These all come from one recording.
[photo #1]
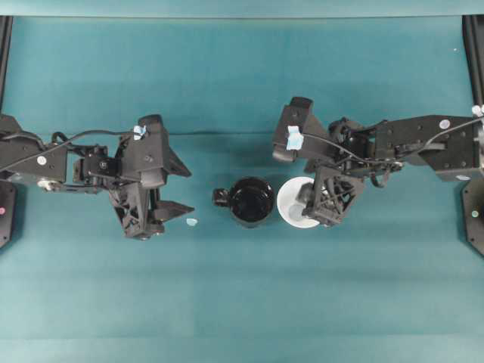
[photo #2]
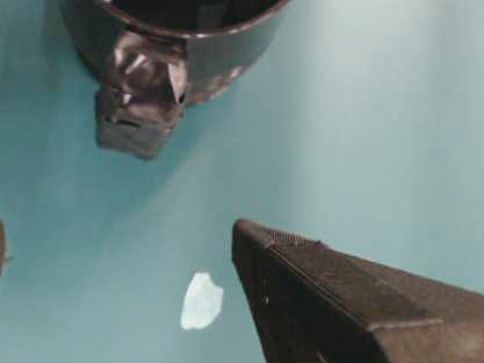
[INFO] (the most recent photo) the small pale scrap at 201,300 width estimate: 0.5 inches
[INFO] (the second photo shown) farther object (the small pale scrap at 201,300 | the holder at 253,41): the small pale scrap
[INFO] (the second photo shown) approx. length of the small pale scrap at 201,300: 0.7 inches
